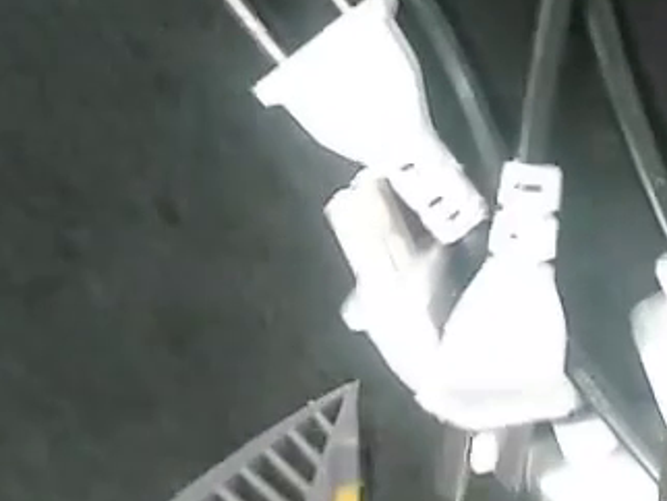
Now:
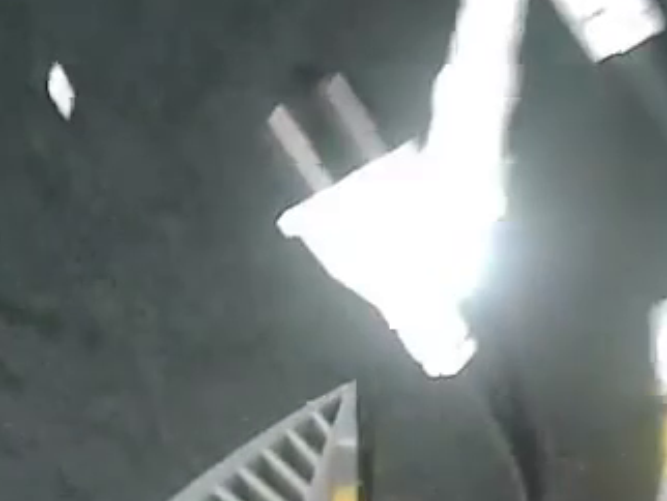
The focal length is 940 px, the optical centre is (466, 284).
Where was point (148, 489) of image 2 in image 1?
out of view
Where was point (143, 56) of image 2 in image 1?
out of view
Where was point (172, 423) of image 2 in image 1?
out of view
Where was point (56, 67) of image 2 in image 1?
out of view
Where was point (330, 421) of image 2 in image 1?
on the gripper
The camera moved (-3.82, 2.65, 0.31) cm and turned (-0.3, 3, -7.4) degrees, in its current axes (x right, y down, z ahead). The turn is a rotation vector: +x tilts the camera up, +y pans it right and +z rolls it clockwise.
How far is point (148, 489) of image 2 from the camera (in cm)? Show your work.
Match in image 1: out of view, so can't triangulate
Depth by eye: about 19.9 cm
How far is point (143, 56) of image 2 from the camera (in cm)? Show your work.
Match in image 1: out of view, so can't triangulate
Depth by eye: about 16.6 cm
